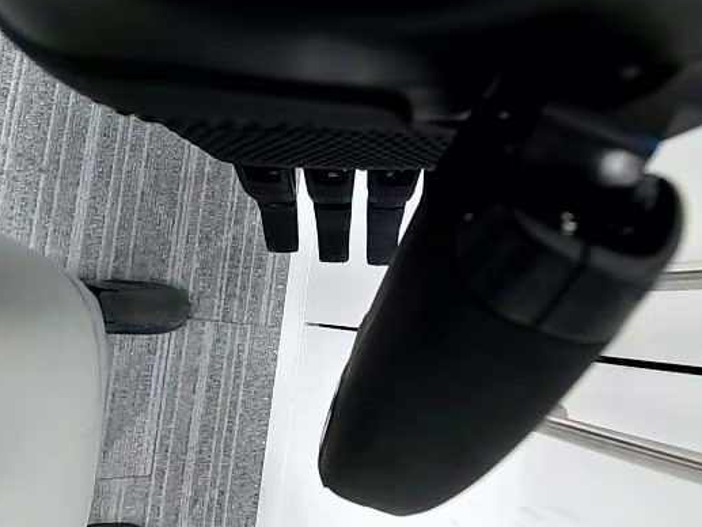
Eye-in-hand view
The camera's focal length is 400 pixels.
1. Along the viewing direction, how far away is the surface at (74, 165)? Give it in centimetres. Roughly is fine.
52 cm
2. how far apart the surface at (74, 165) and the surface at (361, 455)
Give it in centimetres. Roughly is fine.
60 cm
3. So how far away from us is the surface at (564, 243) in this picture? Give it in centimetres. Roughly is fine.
4 cm
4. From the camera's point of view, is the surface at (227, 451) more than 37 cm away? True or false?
True
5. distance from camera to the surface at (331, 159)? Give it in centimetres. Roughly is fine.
9 cm
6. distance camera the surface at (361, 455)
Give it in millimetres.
59 mm
